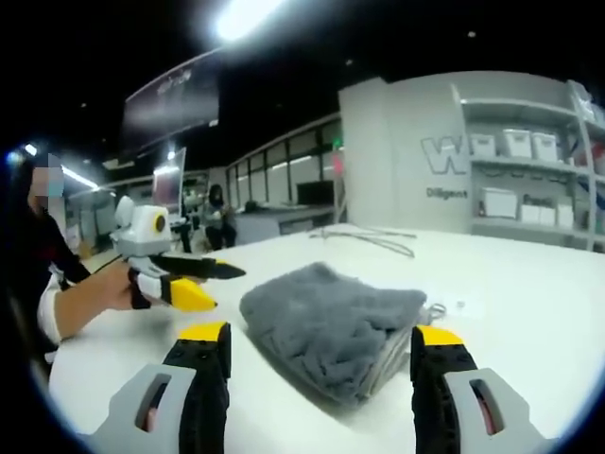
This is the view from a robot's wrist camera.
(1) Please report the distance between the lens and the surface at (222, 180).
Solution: About 4.827 m.
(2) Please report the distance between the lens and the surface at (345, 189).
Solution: About 2.843 m.
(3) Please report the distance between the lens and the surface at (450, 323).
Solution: About 0.202 m.
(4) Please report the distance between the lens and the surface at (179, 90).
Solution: About 0.466 m.
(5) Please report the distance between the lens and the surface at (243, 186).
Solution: About 4.891 m.
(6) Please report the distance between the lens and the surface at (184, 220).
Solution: About 0.563 m.
